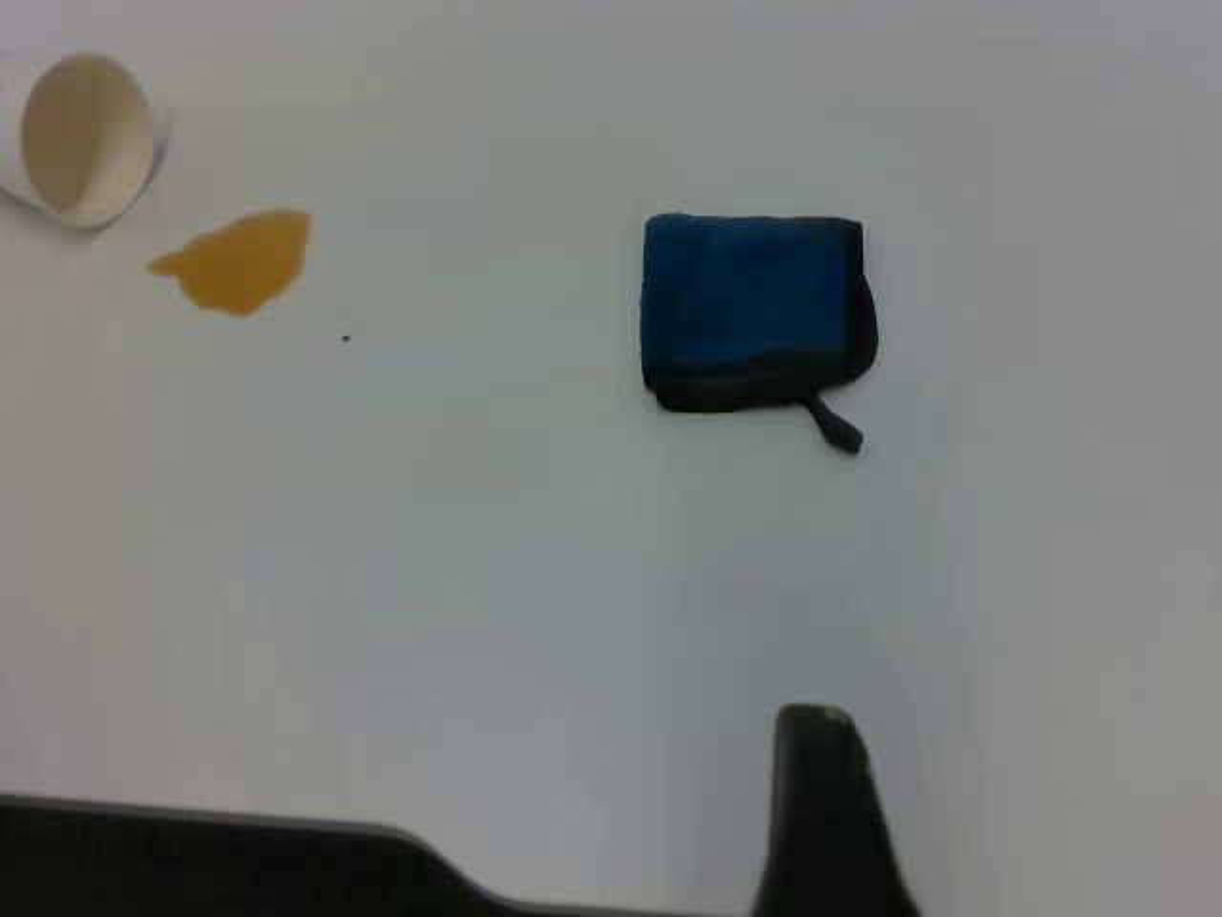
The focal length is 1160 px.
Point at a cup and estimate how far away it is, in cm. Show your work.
Location: (86, 138)
Edges: (83, 54), (83, 228)
Size in pixels = 228 − 54 = 174 px
Actual size ≈ 8.9 cm
Depth = focal length × actual size / size in pixels = 1160 × 8.9 / 174 = 59.3 cm
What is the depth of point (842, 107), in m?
0.672
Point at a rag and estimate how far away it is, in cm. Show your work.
Location: (755, 306)
Edges: (639, 331), (876, 336)
Size in pixels = √((876 − 639)² + (336 − 331)²) = 237 px
Actual size ≈ 11.8 cm
Depth = focal length × actual size / size in pixels = 1160 × 11.8 / 237 = 57.8 cm
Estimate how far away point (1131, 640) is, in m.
0.502
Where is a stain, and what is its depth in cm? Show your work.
Location: (235, 260)
Edges: (185, 294), (308, 233)
Size in pixels = √((308 − 185)² + (294 − 233)²) = 137 px
Actual size ≈ 7.2 cm
Depth = focal length × actual size / size in pixels = 1160 × 7.2 / 137 = 61.0 cm
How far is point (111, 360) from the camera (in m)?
0.590
